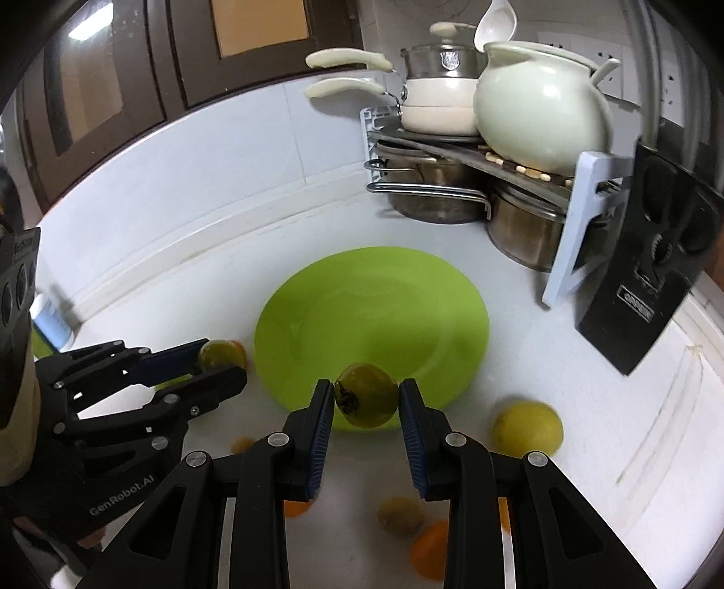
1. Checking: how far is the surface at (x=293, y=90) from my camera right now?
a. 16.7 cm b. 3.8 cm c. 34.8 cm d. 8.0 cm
c.
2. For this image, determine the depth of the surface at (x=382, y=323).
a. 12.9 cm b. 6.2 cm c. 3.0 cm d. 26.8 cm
d.
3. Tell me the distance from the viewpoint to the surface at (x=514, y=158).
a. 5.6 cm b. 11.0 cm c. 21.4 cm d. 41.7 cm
c.
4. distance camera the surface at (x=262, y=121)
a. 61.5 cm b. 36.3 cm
b.
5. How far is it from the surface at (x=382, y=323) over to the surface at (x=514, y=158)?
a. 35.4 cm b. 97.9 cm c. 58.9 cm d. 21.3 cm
d.
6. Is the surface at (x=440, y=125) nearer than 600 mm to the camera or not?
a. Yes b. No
a.
